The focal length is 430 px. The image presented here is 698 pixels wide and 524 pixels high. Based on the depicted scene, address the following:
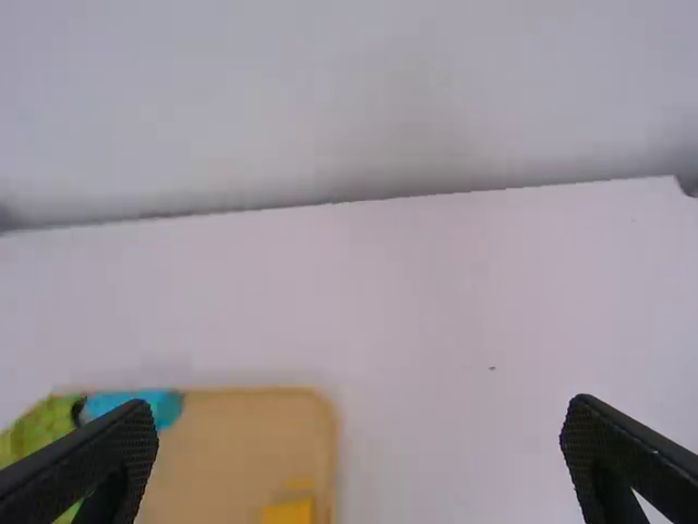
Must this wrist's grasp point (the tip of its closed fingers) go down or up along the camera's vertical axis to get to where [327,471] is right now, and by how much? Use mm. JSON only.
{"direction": "down", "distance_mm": 112}

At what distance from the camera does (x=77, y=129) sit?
15.71 inches

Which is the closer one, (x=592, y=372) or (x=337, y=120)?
(x=592, y=372)

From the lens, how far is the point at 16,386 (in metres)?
0.380

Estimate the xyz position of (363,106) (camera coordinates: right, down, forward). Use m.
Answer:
(0.005, -0.141, 0.375)

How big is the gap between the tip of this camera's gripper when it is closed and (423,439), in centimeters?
23.7

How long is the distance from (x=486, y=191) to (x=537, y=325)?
0.150 meters

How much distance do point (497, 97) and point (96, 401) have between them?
1.337 feet

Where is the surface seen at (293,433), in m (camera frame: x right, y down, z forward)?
(-0.049, 0.127, 0.321)

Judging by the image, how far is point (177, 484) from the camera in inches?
12.31

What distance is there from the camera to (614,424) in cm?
7.7

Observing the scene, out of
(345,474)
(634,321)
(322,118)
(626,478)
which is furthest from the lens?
(322,118)

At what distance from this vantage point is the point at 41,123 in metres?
0.394

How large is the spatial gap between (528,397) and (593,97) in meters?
0.259

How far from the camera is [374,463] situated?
0.304 m

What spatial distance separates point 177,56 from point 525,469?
0.405 metres

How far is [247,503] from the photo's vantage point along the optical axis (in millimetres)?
299

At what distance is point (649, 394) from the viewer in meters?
0.303

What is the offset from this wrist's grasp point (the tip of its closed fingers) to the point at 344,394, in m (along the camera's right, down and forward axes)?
(-0.012, 0.066, 0.240)

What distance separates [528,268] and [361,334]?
6.18 inches

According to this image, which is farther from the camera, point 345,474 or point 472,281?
point 472,281

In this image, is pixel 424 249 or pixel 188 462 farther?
pixel 424 249

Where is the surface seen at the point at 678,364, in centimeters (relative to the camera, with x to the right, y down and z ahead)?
(23.7, 7.2, 31.1)

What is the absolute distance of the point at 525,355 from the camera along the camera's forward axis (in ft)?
1.085

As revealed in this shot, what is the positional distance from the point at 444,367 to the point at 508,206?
17.5 centimetres

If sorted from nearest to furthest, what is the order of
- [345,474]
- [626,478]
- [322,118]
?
[626,478] → [345,474] → [322,118]

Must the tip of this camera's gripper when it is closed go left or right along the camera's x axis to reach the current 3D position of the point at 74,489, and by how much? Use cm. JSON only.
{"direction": "left", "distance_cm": 4.7}
